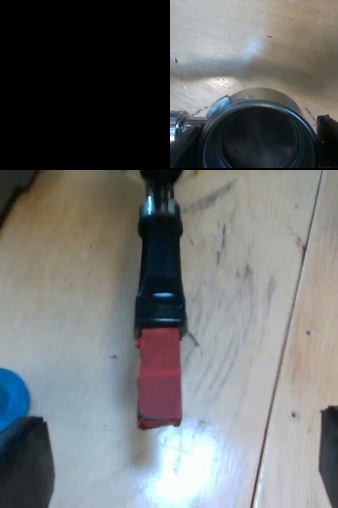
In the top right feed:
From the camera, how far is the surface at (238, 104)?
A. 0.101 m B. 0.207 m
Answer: A
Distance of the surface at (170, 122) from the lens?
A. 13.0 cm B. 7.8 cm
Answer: A
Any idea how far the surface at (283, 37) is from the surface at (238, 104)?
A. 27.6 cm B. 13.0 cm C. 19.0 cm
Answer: B
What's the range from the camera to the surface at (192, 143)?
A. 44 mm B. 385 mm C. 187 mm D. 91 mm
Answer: D
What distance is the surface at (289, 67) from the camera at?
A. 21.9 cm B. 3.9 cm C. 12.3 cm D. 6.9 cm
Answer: A
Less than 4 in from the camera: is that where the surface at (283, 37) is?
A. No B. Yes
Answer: A
